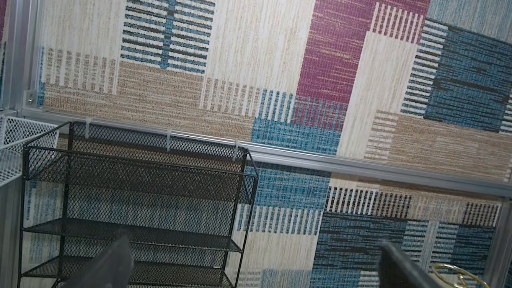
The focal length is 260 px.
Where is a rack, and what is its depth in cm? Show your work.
Pixel: (131, 200)
Edges: (21, 220), (242, 251)
Apparent size = √((242 − 21)² + (251 − 220)²) = 223 px
Actual size ≈ 40.8 cm
Distance = focal length × actual size ÷ apparent size = 260 × 40.8 ÷ 223 = 47.6 cm
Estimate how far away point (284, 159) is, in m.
0.533
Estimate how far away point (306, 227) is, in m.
0.626
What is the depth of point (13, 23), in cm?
41.8
